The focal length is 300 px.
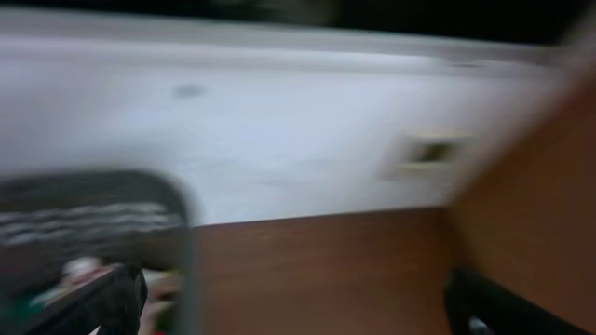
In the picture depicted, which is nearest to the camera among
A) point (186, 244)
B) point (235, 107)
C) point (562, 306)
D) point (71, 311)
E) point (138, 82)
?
point (71, 311)

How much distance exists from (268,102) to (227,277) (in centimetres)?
33.9

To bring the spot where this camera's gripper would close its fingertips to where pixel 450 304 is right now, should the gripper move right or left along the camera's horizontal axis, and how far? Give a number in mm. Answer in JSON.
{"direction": "right", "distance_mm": 47}

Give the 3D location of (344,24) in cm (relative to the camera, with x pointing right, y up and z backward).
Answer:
(6.5, 18.8, -39.9)

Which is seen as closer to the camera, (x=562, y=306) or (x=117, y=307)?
(x=117, y=307)

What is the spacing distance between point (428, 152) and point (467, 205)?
0.726 ft

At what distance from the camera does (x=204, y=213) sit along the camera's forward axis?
1.915ft

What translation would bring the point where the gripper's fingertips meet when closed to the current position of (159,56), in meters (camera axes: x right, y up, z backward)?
(-0.152, 0.158, -0.242)

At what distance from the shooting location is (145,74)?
1.137 ft

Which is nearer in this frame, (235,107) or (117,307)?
(117,307)

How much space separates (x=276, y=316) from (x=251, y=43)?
17.53 inches

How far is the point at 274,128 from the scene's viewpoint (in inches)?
17.49

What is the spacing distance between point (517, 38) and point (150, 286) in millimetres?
650

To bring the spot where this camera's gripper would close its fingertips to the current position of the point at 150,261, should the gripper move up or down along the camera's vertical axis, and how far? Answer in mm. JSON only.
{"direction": "down", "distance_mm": 105}

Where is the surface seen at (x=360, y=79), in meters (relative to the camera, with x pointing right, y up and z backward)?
(0.087, 0.116, -0.402)

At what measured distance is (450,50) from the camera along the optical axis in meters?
0.408

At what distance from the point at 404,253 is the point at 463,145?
0.851 ft

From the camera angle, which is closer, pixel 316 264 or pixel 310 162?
pixel 310 162

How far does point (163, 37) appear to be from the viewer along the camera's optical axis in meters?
0.331

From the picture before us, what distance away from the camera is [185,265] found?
299mm

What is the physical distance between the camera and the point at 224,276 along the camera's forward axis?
55.7cm

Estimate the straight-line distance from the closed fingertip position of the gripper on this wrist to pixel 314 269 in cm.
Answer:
53.0

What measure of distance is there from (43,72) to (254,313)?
458 millimetres

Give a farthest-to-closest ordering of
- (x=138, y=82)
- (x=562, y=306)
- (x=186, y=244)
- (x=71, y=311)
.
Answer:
1. (x=562, y=306)
2. (x=138, y=82)
3. (x=186, y=244)
4. (x=71, y=311)

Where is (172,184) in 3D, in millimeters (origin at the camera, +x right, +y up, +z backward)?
(-146, -22, -360)

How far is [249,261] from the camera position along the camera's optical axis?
58.3 cm

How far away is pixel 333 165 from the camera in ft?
1.760
